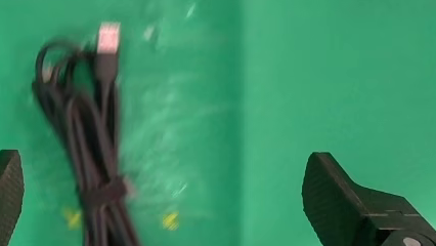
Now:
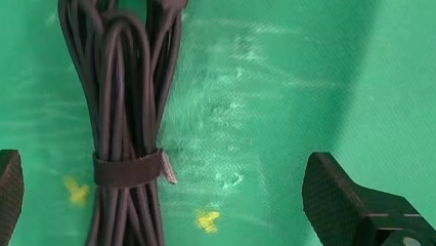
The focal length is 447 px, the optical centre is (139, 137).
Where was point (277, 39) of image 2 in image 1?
[185, 84]
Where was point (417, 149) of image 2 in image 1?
[299, 140]
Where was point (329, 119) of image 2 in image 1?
[233, 131]
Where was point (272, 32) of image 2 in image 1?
[180, 80]
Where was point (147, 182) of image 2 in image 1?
[117, 201]
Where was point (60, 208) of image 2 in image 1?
[62, 233]
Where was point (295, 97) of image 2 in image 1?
[207, 121]
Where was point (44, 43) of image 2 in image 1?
[27, 117]
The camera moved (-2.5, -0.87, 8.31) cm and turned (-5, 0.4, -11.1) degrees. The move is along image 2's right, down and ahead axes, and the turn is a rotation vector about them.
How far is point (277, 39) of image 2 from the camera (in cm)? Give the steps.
In image 1: (185, 84)
Lens distortion: small
Corrected for the turn = (185, 84) rotated by (5, -0.4, 11.1) degrees = (196, 54)
Parallax in x = 196 − 277 = -81 px
Pixels from centre = 196 − 139 = 57 px
Depth = (focal length × move right − pixels from centre × move ahead) / parallax = (447 × (-2.5) − 57 × 8.31) / (-81) = (-1117.5 − 473.67) / (-81) = -1591.17 / (-81) = 19.6 cm
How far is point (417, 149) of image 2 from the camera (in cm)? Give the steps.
In image 1: (299, 140)
Lens distortion: small
Corrected for the turn = (299, 140) rotated by (5, -0.4, 11.1) degrees = (296, 132)
Parallax in x = 296 − 417 = -121 px
Pixels from centre = 296 − 139 = 157 px
Depth = (focal length × move right − pixels from centre × move ahead) / parallax = (447 × (-2.5) − 157 × 8.31) / (-121) = (-1117.5 − 1304.67) / (-121) = -2422.17 / (-121) = 20.0 cm
